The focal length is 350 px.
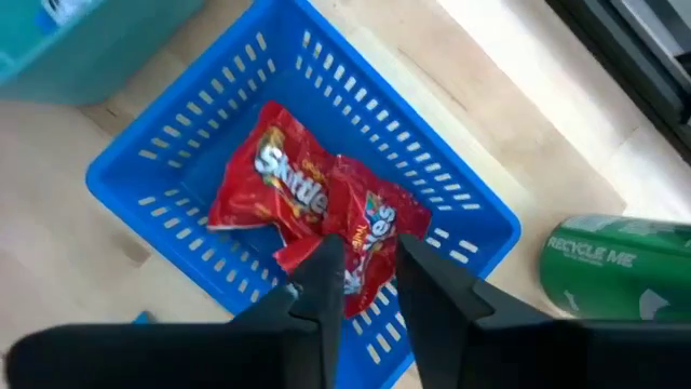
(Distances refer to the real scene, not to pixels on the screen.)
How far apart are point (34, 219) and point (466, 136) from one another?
243mm

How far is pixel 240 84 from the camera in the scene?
0.169 meters

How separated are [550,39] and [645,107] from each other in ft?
0.258

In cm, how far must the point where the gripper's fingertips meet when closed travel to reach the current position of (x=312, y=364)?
5.9

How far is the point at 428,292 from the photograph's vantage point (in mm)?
78

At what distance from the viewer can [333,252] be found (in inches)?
3.56

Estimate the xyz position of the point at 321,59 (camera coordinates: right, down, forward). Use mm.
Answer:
(-11, -63, 165)

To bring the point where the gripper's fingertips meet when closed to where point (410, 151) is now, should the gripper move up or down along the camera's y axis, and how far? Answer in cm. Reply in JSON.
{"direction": "up", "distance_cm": 3.9}

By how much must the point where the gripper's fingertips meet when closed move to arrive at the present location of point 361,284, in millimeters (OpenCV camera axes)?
(-2, 30, 79)

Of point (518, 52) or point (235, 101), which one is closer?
point (235, 101)

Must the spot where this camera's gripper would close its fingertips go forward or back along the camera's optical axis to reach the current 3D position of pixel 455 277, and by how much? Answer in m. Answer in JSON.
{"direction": "back", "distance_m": 0.033}

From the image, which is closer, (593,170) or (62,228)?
(62,228)

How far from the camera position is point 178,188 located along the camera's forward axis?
18.3 cm

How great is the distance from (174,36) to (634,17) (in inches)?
10.45

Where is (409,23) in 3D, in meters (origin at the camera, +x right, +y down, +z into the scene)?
(0.039, -0.101, 0.207)

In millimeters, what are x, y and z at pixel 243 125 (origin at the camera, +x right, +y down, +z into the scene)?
(-55, -37, 192)

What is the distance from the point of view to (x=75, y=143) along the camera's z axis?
0.182m

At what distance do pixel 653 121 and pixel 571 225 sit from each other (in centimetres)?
10.0

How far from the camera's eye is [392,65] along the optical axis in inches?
8.12

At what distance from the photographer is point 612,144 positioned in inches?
9.02

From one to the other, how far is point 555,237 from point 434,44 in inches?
5.37

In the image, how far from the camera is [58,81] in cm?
13.0

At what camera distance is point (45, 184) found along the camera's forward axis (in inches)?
7.12

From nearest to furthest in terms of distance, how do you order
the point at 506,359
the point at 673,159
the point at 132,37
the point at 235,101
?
the point at 506,359
the point at 132,37
the point at 235,101
the point at 673,159

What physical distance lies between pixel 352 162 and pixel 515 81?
11.9 centimetres

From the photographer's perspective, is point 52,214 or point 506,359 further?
point 52,214

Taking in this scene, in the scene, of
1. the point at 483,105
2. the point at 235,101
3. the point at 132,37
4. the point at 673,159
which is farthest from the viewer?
the point at 673,159
